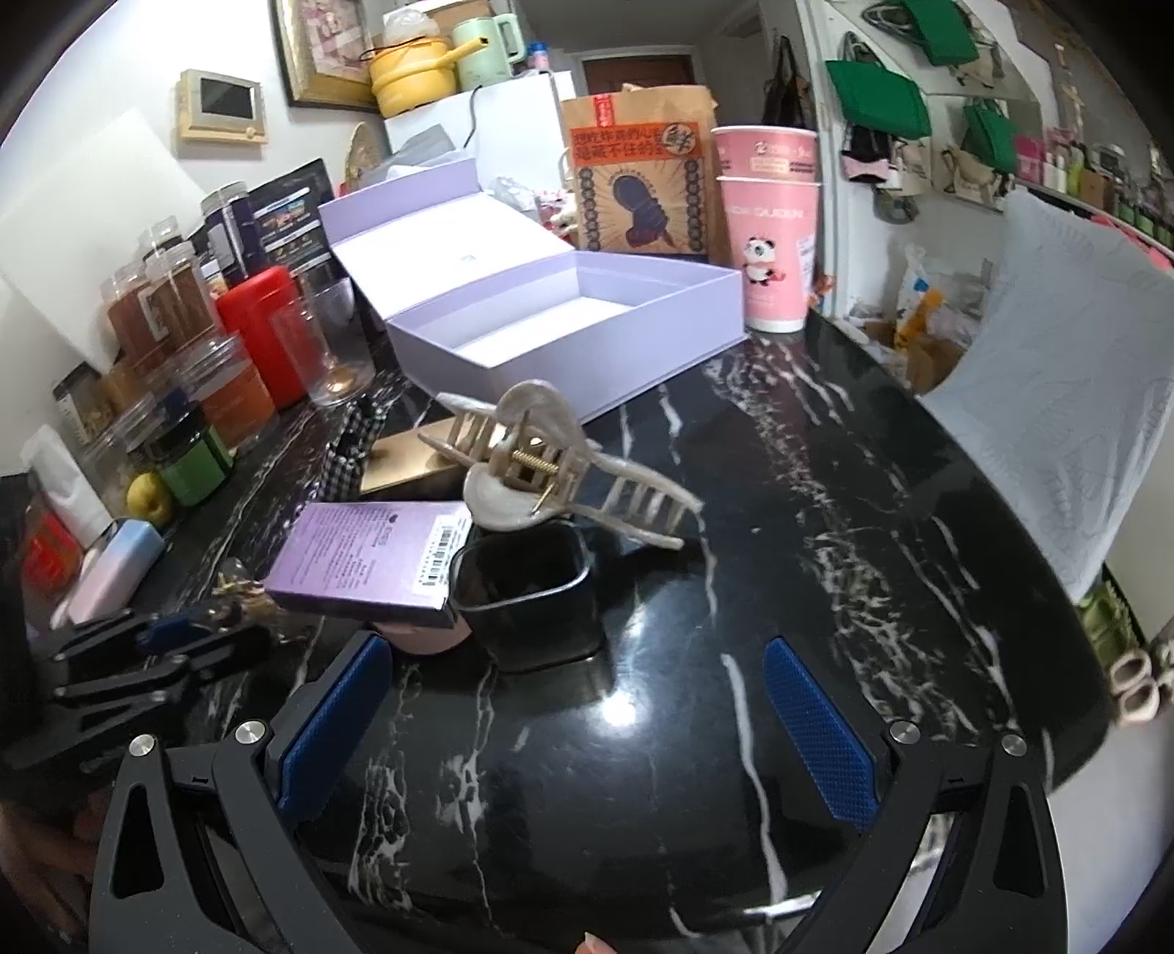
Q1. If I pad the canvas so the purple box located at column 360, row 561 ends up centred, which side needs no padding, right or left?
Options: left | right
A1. right

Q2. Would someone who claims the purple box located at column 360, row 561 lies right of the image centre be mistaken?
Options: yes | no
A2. yes

